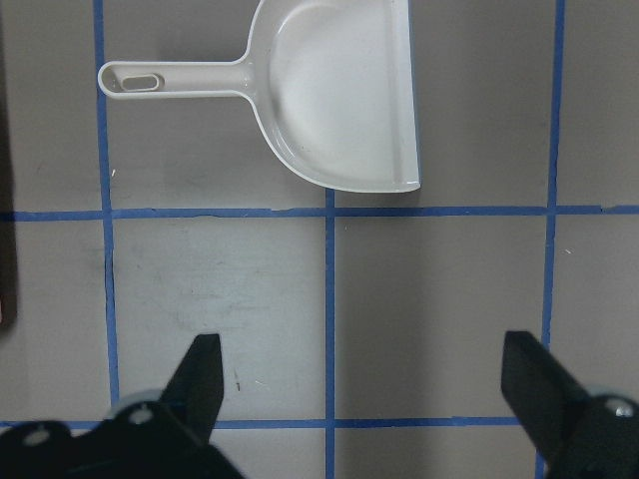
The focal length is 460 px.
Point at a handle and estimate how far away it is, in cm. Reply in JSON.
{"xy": [123, 80], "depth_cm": 42.5}
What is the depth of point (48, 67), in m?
0.49
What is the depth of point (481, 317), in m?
0.51
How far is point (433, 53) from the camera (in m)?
0.49
